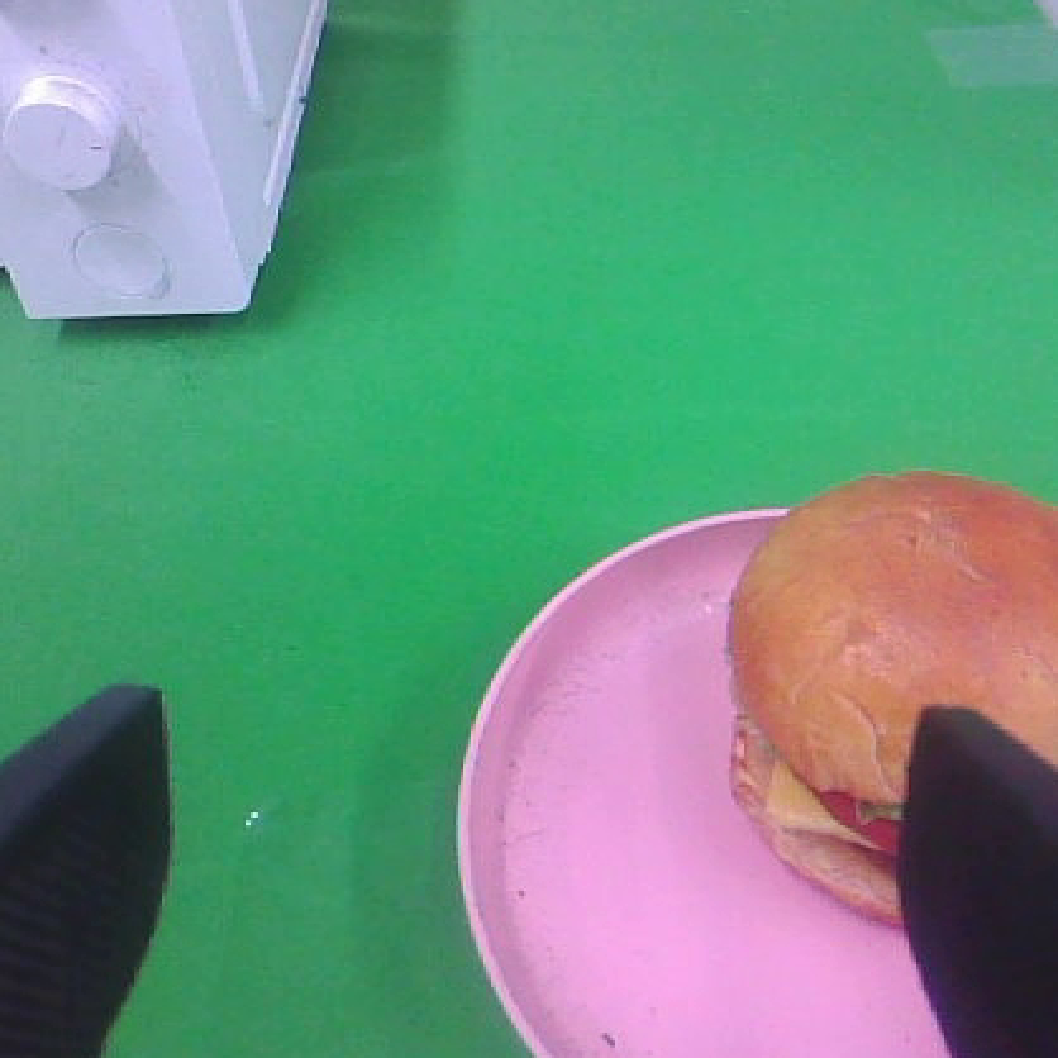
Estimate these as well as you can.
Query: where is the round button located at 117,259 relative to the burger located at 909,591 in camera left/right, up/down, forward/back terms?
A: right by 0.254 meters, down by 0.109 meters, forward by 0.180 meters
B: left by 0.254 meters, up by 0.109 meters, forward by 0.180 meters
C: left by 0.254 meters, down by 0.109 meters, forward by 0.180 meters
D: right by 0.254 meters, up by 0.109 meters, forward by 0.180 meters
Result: B
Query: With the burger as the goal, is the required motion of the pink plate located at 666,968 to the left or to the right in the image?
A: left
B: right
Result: B
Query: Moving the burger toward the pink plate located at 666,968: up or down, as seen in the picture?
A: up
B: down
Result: B
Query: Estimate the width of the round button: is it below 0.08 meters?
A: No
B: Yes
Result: B
